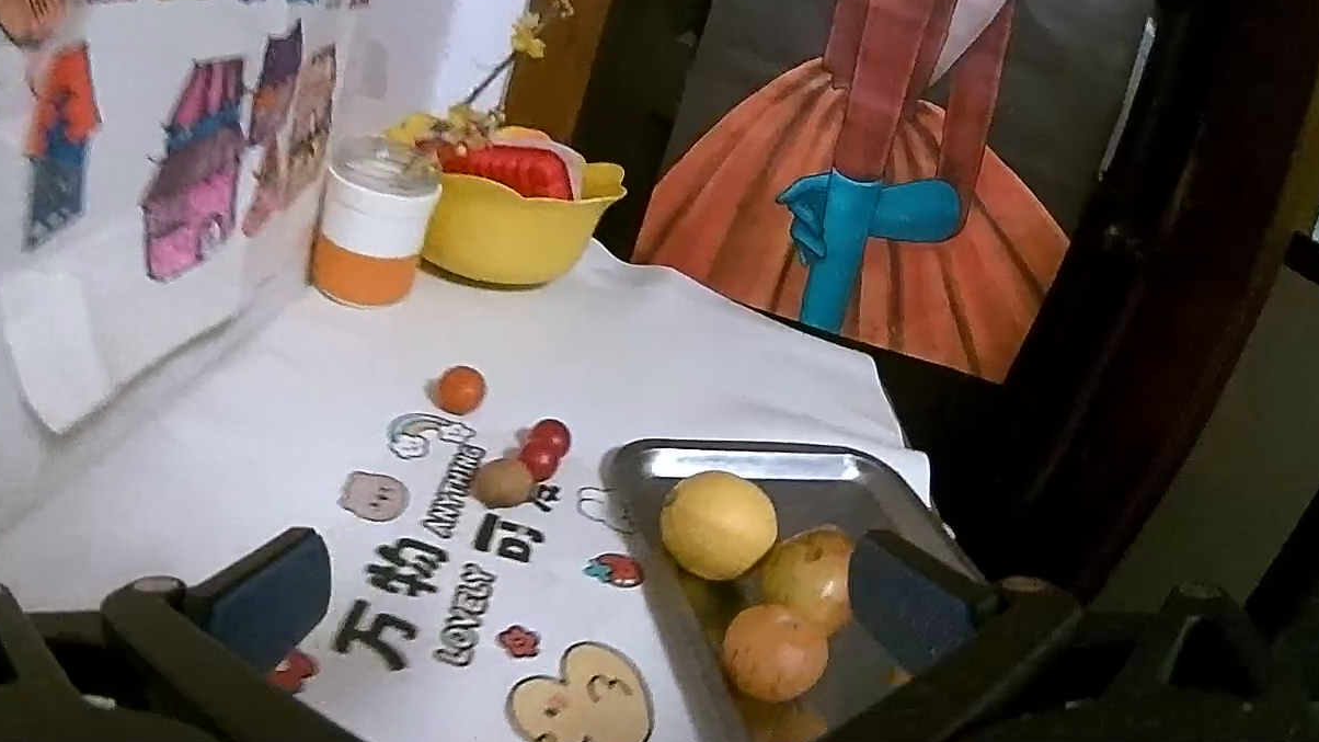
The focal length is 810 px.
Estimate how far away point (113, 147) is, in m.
0.297
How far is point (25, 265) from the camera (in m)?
0.266
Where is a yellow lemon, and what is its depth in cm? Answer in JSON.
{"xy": [717, 525], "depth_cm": 39.0}
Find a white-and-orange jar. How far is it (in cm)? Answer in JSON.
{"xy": [371, 238], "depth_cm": 55.4}
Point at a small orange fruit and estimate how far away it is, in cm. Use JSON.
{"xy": [459, 388], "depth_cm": 48.7}
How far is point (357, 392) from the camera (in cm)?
48.1
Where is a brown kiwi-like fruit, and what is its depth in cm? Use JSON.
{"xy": [503, 481], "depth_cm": 41.9}
